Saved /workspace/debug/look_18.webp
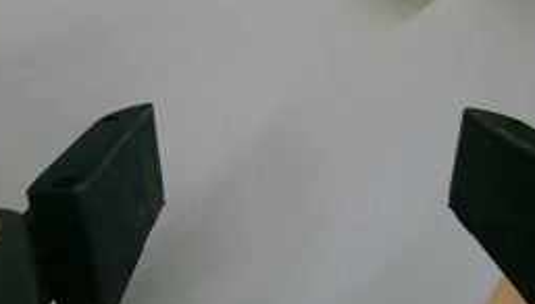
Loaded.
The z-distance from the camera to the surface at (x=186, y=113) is 15.9cm.
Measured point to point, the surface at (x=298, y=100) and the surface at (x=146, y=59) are 5.9cm apart.
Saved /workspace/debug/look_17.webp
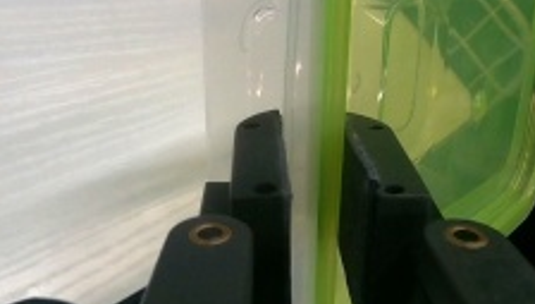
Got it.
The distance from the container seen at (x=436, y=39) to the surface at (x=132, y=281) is 25.3cm.
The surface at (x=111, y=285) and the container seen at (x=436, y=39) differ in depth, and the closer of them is the container seen at (x=436, y=39).
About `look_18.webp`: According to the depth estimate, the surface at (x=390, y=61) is 20.8cm from the camera.
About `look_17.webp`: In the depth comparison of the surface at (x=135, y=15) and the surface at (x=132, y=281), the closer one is the surface at (x=132, y=281).
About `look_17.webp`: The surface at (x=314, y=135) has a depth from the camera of 10.1cm.
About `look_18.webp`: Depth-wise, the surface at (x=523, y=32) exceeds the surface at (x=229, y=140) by 9.9cm.
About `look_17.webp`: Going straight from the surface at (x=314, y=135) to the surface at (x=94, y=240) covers 28.3cm.
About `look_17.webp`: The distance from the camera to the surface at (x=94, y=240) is 34.7cm.
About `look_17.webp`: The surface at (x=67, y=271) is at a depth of 32.5cm.
